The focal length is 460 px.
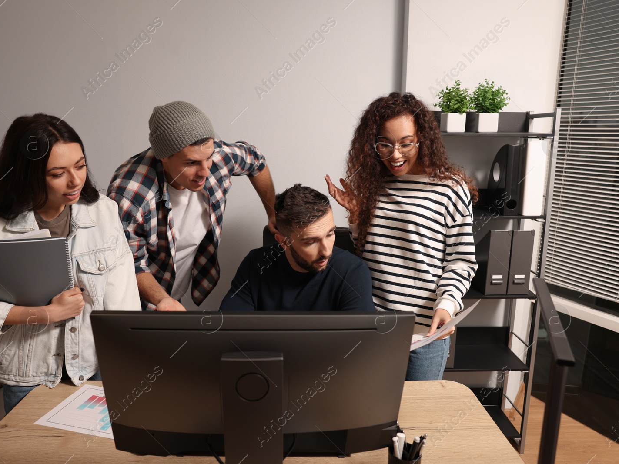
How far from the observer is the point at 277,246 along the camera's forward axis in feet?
5.86

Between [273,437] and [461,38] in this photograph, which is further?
[461,38]

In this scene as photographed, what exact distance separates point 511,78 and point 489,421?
74.5 inches

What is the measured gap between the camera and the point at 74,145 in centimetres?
138

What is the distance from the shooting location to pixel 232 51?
2.36m

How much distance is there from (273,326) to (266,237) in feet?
4.17

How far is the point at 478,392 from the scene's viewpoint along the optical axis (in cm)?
280

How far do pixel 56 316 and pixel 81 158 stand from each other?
484 millimetres

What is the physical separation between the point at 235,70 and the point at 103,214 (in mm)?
1213

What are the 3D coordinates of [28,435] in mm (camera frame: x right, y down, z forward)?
(-711, 514, 1134)

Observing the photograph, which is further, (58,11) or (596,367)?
(596,367)

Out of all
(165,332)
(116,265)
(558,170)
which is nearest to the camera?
(165,332)

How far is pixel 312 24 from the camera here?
237 cm

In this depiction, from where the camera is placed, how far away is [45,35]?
2.27m

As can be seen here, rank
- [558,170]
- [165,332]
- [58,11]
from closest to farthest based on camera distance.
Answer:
1. [165,332]
2. [58,11]
3. [558,170]

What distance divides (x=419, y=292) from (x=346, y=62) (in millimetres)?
1345

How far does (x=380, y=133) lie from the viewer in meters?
1.72

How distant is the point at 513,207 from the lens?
2.35 m

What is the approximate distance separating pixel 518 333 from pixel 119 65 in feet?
8.92

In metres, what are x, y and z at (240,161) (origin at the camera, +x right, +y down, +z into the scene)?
(-0.30, -0.31, 2.00)

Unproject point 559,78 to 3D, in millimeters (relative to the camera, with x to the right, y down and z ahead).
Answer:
(1369, -840, 2550)

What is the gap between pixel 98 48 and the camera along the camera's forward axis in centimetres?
230
